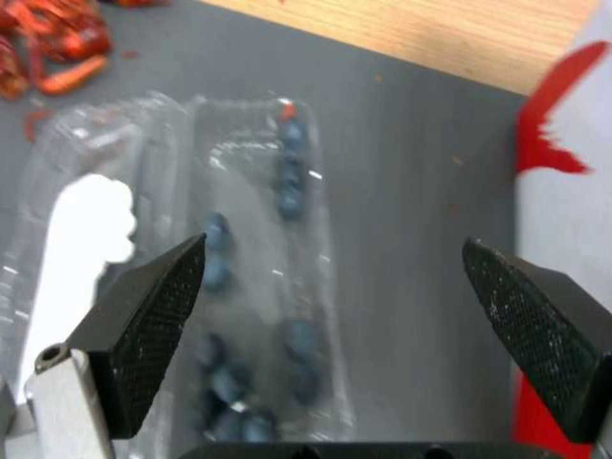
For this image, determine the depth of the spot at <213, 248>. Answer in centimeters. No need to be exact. 21
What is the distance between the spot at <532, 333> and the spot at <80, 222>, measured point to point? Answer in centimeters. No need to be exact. 24
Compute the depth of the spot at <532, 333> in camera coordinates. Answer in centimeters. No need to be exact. 8
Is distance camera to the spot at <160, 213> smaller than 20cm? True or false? false
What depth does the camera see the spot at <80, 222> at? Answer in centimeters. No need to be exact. 20
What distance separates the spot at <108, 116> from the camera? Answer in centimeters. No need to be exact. 27
